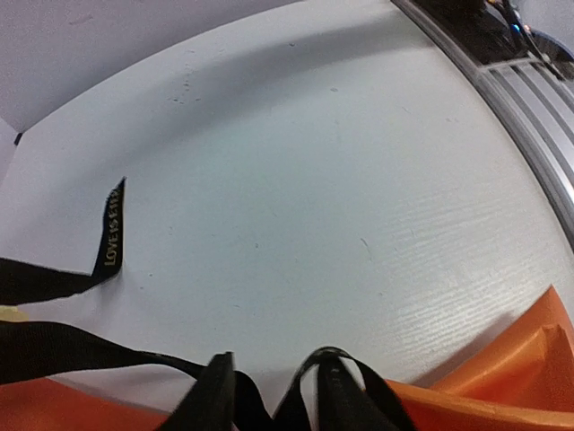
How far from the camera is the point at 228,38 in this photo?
366mm

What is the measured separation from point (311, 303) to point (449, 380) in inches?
3.77

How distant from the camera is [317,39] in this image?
0.314 metres

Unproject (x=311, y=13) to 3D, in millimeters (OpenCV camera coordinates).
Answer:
(43, -260, 348)

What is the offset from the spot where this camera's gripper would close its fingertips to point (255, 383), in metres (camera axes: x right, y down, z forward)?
(-0.015, 0.054, 0.073)

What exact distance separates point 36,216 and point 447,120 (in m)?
0.468

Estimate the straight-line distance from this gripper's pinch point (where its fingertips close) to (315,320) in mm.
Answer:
87

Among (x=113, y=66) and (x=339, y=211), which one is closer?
(x=339, y=211)

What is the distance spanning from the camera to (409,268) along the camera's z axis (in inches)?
6.94

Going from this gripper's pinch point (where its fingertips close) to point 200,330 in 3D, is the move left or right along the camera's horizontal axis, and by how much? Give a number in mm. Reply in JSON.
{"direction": "left", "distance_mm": 54}

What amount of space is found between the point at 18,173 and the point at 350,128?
0.520 m

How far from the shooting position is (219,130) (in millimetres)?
277

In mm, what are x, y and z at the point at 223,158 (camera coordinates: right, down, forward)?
(-48, -44, 258)

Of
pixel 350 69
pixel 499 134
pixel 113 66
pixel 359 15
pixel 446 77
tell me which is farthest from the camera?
pixel 113 66

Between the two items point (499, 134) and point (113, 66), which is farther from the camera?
point (113, 66)

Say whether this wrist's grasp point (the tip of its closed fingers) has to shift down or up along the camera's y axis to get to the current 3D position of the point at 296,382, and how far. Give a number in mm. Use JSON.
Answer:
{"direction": "down", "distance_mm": 50}

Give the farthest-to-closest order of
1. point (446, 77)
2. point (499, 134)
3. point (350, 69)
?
point (350, 69) → point (446, 77) → point (499, 134)

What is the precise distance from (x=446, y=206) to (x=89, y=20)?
542 millimetres

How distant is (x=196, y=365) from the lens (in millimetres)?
180

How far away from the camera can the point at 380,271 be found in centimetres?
18.1

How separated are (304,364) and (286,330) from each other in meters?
0.024

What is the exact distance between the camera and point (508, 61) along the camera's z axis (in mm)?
217

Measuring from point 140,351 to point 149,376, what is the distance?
21mm

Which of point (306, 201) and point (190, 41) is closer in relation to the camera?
point (306, 201)

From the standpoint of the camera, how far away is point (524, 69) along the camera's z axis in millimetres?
210

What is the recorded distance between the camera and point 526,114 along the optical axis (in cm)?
19.0

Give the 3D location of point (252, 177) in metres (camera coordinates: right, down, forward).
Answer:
(-0.021, -0.026, 0.240)
